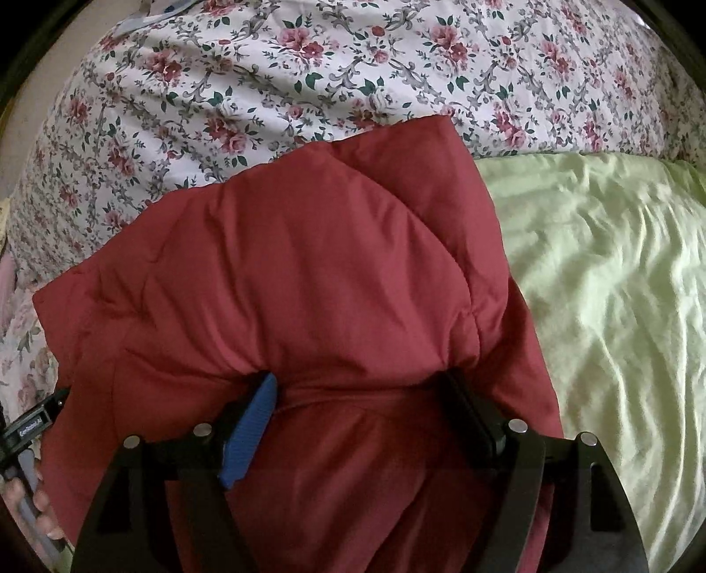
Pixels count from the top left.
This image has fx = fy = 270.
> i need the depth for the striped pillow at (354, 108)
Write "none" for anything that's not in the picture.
none
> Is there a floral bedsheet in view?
yes
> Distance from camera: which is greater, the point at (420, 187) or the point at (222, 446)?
the point at (420, 187)
